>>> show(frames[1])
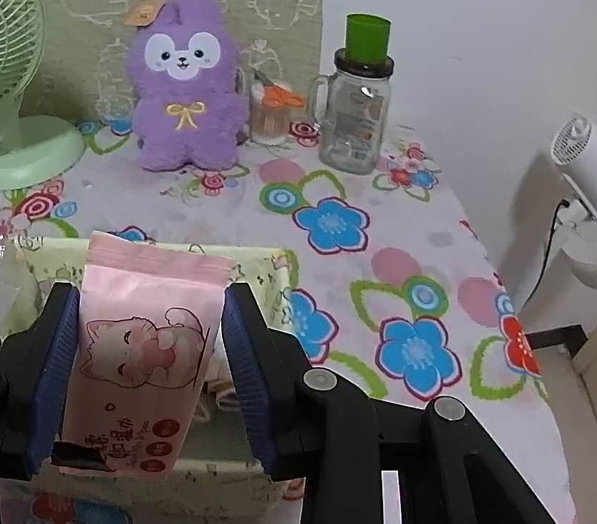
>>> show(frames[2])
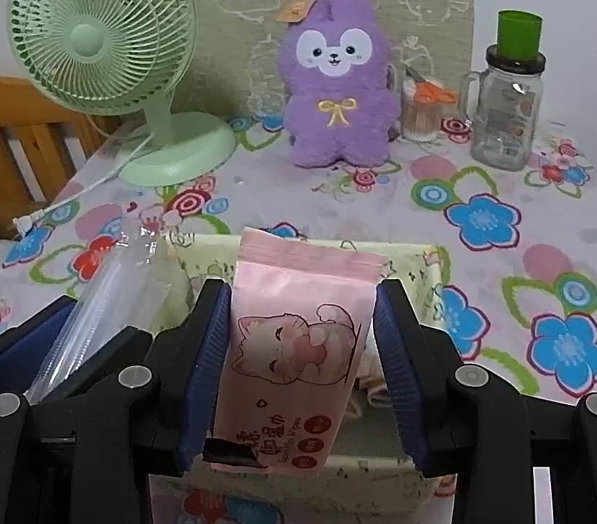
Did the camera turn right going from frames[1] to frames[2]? no
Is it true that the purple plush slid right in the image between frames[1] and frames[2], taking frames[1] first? yes
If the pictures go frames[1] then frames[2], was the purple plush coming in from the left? yes
